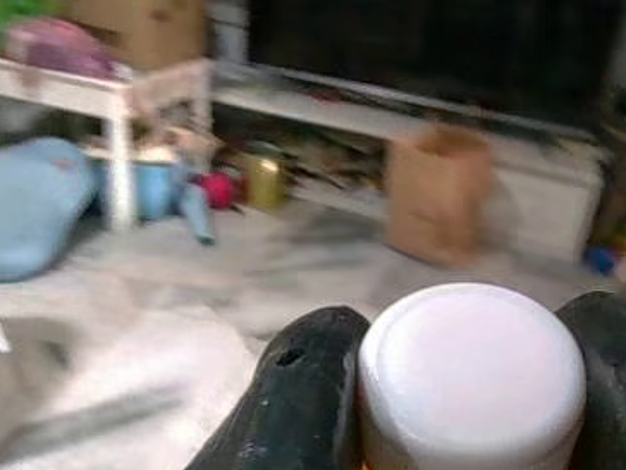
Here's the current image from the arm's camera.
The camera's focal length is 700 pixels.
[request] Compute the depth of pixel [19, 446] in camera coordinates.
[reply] It's about 121.1 centimeters away.
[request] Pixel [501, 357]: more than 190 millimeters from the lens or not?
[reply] No.
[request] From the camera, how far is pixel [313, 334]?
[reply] 8.0 centimeters or so.
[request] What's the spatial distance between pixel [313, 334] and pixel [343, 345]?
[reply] My estimate is 0.4 centimeters.
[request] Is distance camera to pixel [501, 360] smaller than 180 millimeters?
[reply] Yes.
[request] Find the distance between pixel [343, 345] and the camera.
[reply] The depth is 7.8 centimeters.
